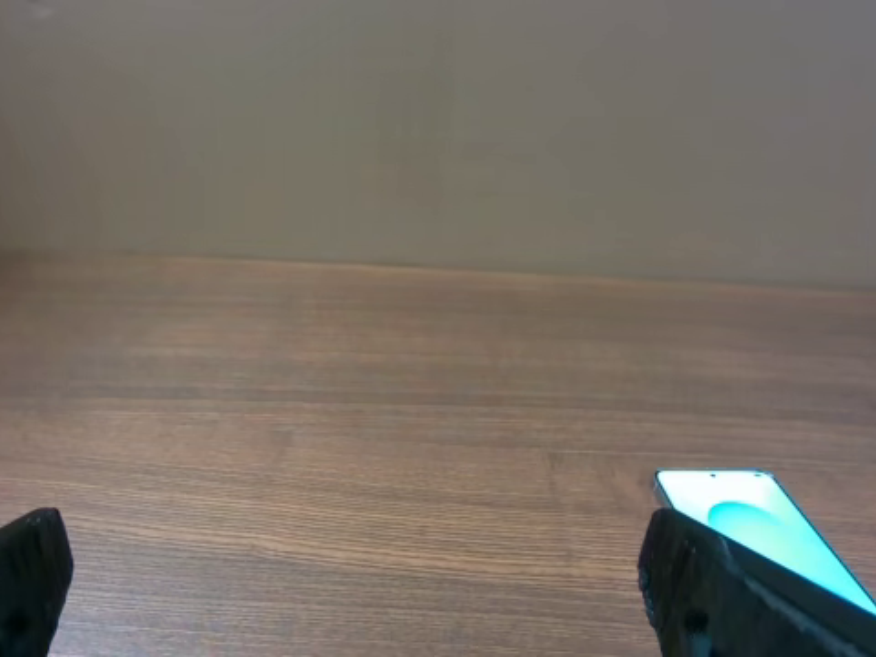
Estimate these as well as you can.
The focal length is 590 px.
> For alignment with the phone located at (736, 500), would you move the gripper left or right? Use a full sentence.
To reach the phone located at (736, 500), the hand has to go right.
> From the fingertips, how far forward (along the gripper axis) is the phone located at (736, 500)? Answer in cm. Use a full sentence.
Counting only the direction the gripper points, the phone located at (736, 500) is ahead of the jaw tips by 18.1 cm.
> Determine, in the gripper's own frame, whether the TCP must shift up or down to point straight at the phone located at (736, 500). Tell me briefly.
Move down.
